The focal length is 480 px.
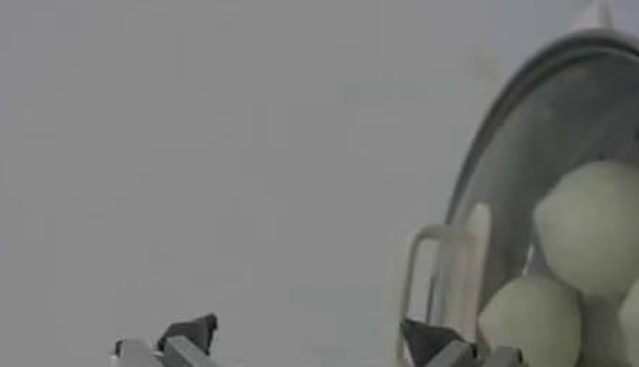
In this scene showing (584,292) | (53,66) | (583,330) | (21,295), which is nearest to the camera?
(584,292)

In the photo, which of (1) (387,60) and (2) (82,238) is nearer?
(2) (82,238)

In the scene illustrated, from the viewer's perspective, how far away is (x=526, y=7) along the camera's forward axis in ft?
2.153

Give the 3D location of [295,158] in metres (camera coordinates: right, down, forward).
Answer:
(-0.031, -0.030, 0.601)

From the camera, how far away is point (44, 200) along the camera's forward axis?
1.877 ft

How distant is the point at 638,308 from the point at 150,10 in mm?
622

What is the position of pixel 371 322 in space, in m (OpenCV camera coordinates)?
(0.061, 0.167, 0.570)

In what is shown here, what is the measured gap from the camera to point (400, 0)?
0.652 meters

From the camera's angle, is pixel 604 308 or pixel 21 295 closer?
pixel 604 308

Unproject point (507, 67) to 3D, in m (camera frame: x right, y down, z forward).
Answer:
(0.240, -0.148, 0.636)

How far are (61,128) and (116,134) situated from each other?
7.2 cm

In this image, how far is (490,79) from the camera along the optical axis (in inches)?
24.85

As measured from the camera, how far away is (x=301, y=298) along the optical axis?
0.571 metres

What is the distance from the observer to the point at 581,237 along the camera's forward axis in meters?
0.268

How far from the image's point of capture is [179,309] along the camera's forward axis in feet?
1.825

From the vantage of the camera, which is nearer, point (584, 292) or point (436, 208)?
point (584, 292)

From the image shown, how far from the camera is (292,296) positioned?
571mm

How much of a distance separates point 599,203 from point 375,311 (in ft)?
1.150

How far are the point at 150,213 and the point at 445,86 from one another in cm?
40.6

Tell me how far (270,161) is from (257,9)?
0.683 ft

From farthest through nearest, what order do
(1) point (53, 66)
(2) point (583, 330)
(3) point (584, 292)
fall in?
(1) point (53, 66)
(2) point (583, 330)
(3) point (584, 292)

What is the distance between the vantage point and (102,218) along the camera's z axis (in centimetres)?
57.3

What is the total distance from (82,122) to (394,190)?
404 mm
